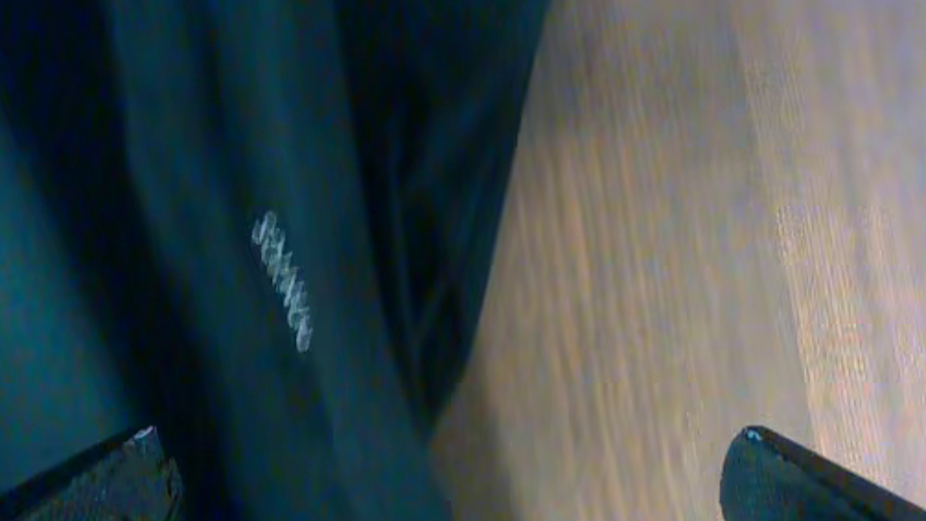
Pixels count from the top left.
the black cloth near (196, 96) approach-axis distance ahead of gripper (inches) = 5
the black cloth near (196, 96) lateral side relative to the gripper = left
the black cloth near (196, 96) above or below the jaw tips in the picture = above
